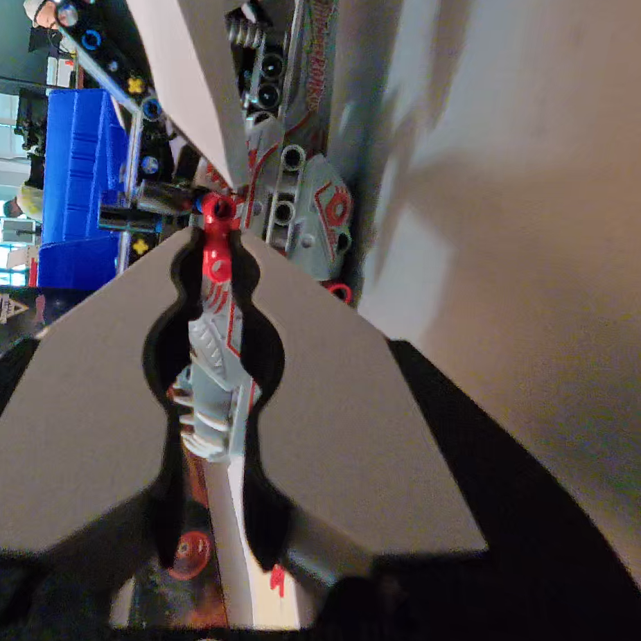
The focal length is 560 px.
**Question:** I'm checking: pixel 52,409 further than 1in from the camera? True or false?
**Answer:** True

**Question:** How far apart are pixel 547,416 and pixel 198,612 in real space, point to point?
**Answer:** 9.0in

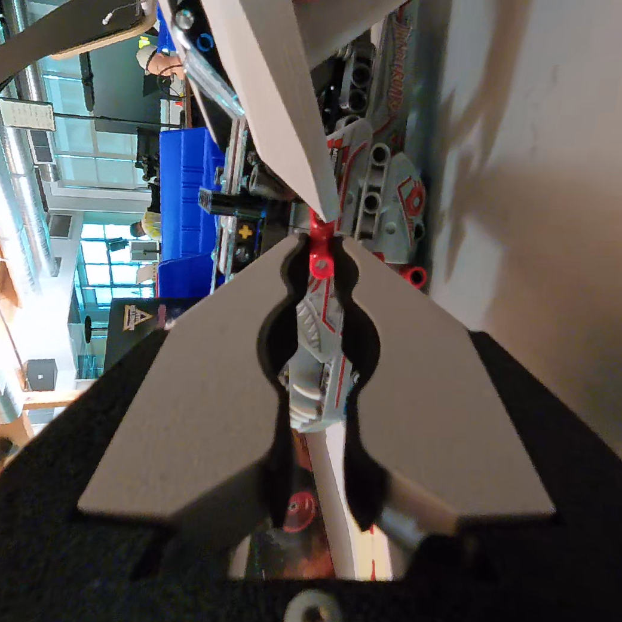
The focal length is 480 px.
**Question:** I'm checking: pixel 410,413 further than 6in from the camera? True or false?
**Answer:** False

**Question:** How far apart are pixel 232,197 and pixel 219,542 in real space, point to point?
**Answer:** 4.5in

